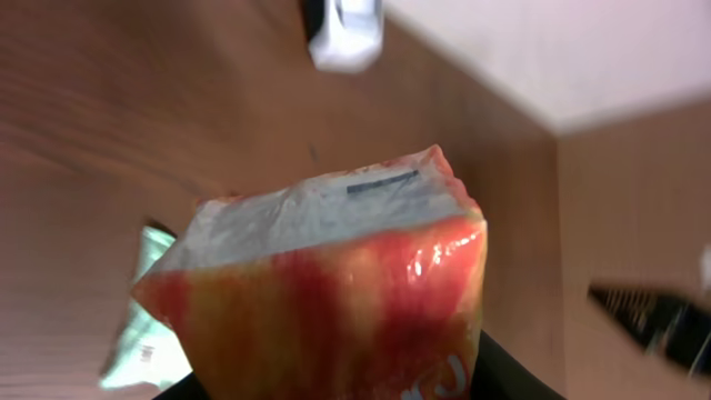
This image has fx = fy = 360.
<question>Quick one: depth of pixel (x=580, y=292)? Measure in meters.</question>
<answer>0.890 meters</answer>
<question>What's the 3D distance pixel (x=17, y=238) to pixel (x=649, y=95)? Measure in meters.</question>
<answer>1.132 meters</answer>
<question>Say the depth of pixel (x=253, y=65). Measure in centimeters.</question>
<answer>42.1 centimeters</answer>
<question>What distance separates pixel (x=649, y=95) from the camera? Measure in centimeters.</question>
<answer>83.6 centimeters</answer>
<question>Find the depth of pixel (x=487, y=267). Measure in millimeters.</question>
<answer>702 millimeters</answer>
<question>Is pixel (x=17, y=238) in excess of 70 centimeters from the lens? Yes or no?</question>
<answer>No</answer>
